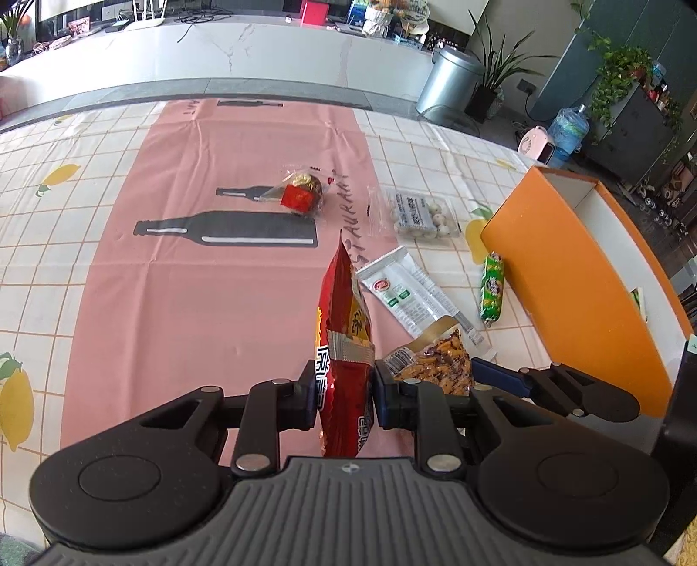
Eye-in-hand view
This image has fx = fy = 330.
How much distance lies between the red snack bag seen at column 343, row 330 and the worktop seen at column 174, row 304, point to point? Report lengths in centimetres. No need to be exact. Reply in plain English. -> About 16 cm apart.
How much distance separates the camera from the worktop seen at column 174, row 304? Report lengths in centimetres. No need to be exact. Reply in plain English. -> About 22 cm from the camera.
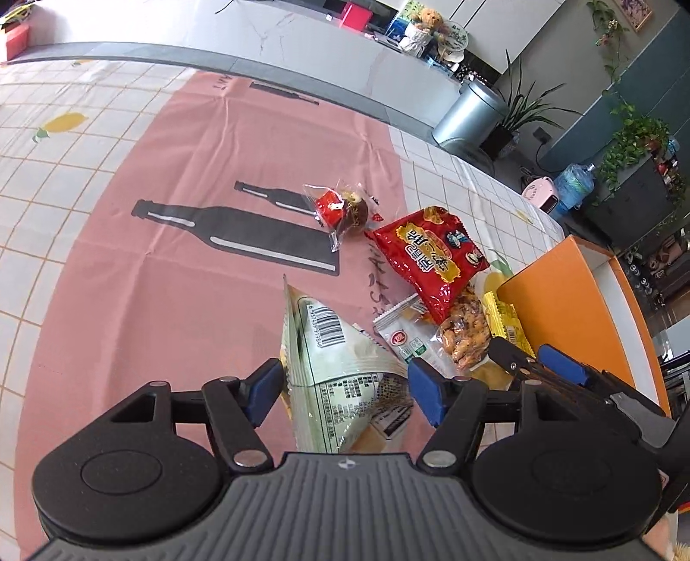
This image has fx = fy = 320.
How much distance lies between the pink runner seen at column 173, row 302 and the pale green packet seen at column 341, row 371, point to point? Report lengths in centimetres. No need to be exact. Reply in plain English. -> About 13 cm apart.
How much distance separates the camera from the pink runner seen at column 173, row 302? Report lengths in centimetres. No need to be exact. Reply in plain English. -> About 19 cm from the camera.
